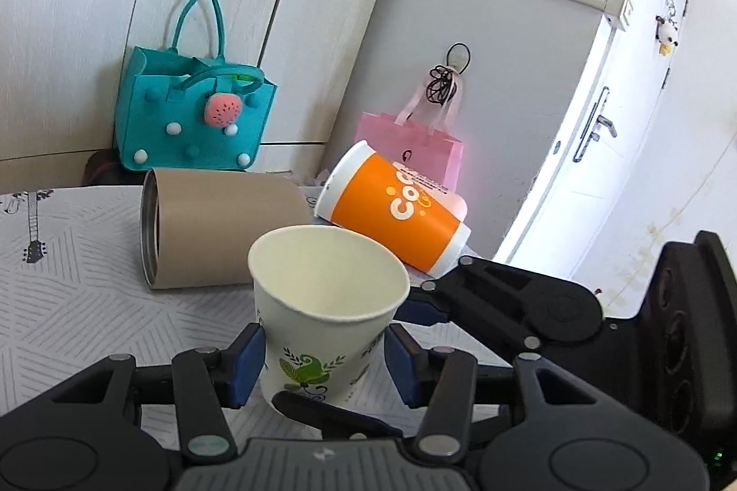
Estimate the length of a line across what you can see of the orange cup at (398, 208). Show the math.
Actual size ≈ 13.8 cm
Edges: (331, 172), (464, 244)
Apparent size = √((464 - 331)² + (244 - 172)²) = 151 px
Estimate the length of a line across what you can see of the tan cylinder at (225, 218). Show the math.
Actual size ≈ 7.2 cm
Edges: (224, 284), (226, 172)
Apparent size = √((226 - 224)² + (284 - 172)²) = 112 px
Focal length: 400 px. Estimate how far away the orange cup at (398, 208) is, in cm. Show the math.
Distance = focal length · actual size / apparent size = 400 · 13.8 / 151 = 36.6 cm
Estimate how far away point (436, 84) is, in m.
0.915
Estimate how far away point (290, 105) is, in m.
1.081
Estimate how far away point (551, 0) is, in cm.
67.4
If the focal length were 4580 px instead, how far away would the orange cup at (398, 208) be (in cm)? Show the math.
Distance = focal length · actual size / apparent size = 4580 · 13.8 / 151 = 418.6 cm
